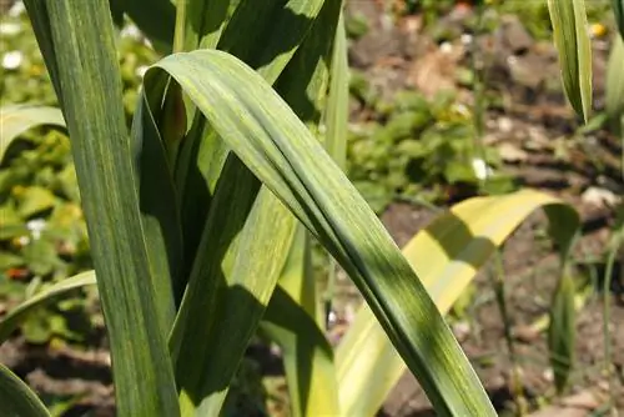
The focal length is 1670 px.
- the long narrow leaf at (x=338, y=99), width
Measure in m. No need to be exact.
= 0.02
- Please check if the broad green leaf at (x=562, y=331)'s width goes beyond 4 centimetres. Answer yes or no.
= No.
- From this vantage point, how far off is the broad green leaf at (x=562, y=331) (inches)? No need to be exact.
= 68
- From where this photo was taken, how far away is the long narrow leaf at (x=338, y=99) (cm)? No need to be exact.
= 152
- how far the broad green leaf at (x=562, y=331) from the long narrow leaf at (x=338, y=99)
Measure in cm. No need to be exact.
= 39
